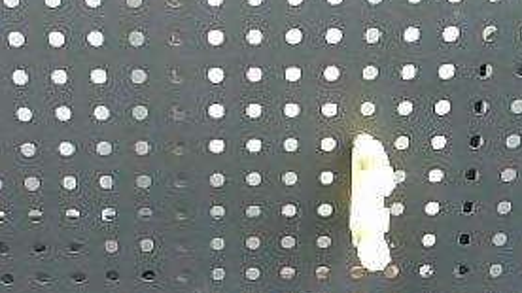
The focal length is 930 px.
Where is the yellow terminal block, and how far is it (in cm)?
(369, 216), 36.7 cm
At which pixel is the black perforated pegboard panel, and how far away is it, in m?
(70, 210), 0.404 m
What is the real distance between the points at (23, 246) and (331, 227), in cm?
13.7
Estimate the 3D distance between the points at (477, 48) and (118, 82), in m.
0.15
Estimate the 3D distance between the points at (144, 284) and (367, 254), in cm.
10.8
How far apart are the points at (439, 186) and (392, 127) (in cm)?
3.5
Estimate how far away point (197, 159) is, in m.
0.40
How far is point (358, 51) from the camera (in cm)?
37.6
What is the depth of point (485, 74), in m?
0.38
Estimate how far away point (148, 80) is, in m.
0.38
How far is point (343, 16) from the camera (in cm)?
37.0
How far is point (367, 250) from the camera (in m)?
0.38
